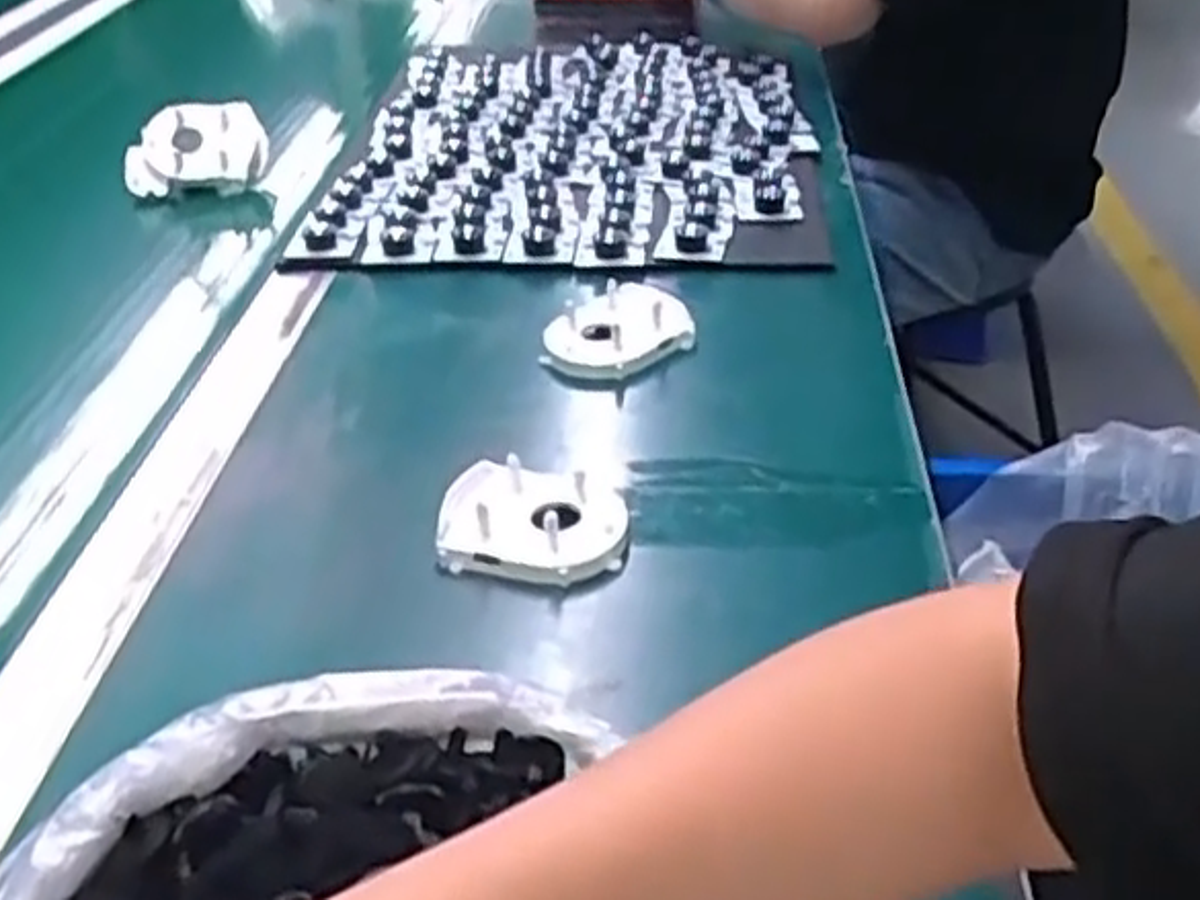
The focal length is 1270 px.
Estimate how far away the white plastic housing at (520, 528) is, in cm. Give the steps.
Edge pixels: (438, 510), (628, 536)
Actual span ~ 8.8 cm
Apparent span = sqrt((628 - 438)**2 + (536 - 510)**2) = 192 px
Distance from the camera = focal length * actual span / apparent span = 1270 * 8.8 / 192 = 58.2 cm
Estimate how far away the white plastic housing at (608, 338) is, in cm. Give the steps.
Edge pixels: (545, 365), (682, 301)
Actual span ~ 8.8 cm
Apparent span = sqrt((682 - 545)**2 + (365 - 301)**2) = 151 px
Distance from the camera = focal length * actual span / apparent span = 1270 * 8.8 / 151 = 74.0 cm
